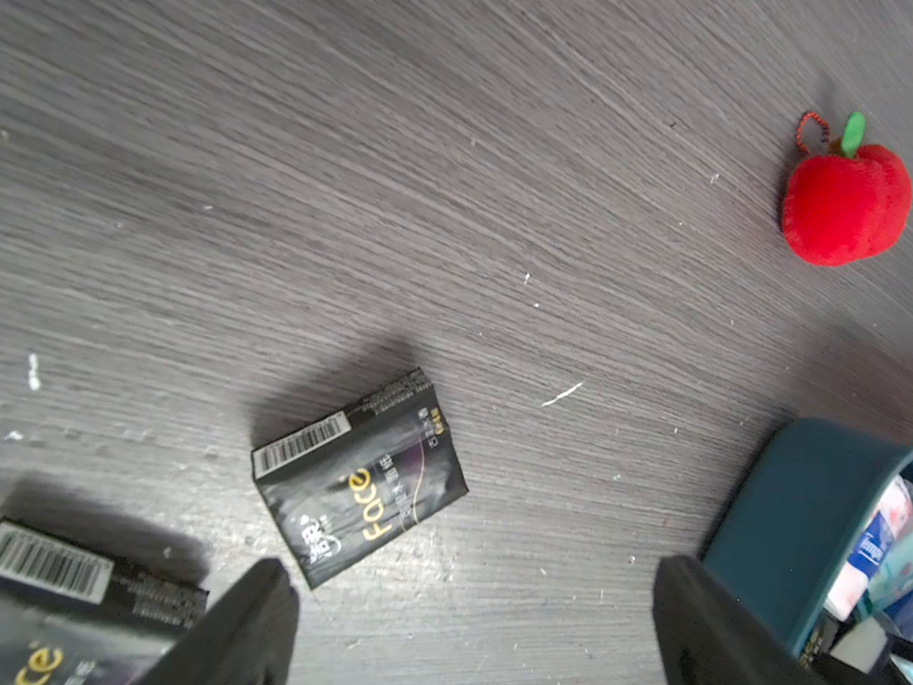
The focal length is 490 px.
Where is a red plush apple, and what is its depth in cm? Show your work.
Location: (846, 206)
Opposite edges: (789, 179), (910, 203)
Span in the image = sqrt((910 - 789)^2 + (203 - 179)^2) = 123 px
True span ≈ 6.2 cm
Depth = focal length * true span / span in the image = 490 * 6.2 / 123 = 24.7 cm
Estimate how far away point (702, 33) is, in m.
0.218
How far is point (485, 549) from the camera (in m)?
0.221
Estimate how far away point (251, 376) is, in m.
0.162
